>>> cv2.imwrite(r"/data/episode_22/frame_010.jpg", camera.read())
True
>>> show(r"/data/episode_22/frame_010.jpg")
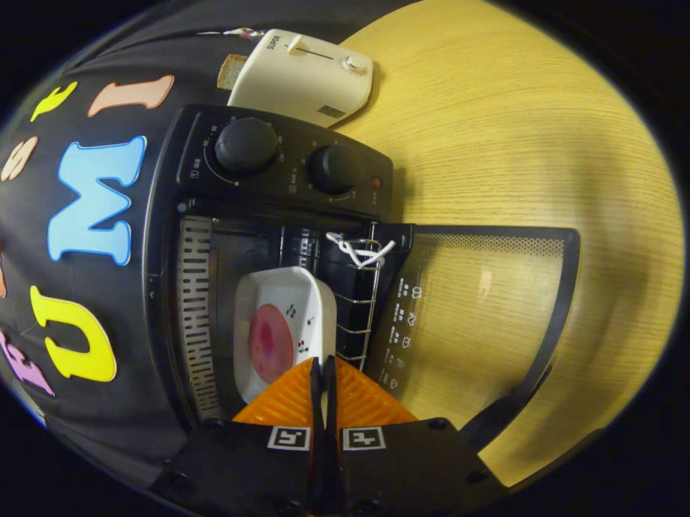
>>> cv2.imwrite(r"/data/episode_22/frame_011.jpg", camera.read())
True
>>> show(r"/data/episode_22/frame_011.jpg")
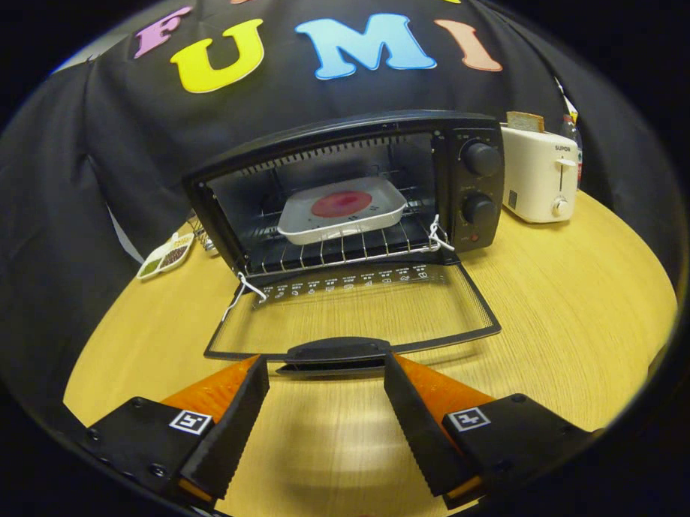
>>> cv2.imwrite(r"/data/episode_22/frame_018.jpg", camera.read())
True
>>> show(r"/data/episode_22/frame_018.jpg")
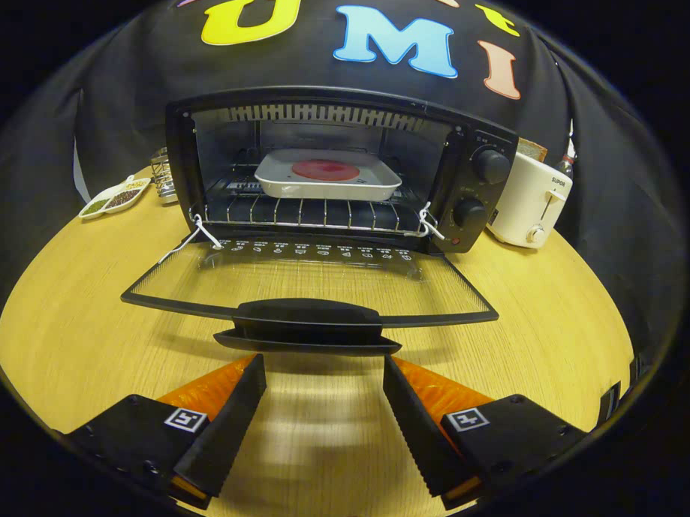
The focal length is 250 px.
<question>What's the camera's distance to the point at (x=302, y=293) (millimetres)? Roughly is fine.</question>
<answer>222</answer>
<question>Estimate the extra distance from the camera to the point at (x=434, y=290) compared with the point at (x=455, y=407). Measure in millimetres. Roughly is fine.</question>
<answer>164</answer>
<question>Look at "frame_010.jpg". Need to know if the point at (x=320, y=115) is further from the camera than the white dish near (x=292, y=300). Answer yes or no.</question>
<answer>Yes.</answer>
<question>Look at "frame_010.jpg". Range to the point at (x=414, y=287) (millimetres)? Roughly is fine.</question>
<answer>192</answer>
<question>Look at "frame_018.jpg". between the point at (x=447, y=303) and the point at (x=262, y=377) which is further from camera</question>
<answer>point at (x=447, y=303)</answer>
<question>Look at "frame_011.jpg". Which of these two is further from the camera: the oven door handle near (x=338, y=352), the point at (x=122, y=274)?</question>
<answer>point at (x=122, y=274)</answer>
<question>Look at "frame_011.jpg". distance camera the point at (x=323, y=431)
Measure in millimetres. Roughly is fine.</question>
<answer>154</answer>
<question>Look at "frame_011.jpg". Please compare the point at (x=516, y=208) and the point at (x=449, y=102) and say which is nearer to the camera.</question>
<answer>point at (x=516, y=208)</answer>
